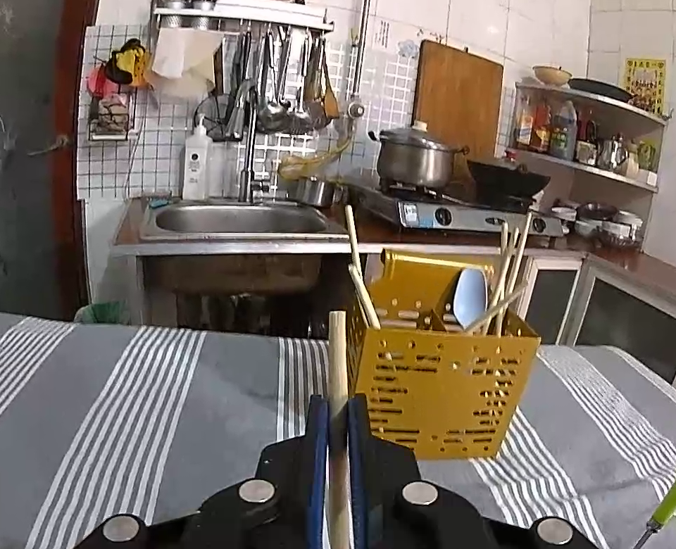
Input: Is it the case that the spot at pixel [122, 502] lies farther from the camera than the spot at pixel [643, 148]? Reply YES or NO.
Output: NO.
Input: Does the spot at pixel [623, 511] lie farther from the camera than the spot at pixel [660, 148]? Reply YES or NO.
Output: NO.
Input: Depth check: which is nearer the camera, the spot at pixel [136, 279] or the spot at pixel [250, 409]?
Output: spot at pixel [250, 409]
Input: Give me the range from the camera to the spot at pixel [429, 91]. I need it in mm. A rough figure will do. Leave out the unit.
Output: 1597
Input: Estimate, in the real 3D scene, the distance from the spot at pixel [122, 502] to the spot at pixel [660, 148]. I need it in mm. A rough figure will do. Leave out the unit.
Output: 2219
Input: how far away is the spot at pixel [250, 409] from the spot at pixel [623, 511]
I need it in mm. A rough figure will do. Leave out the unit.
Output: 365
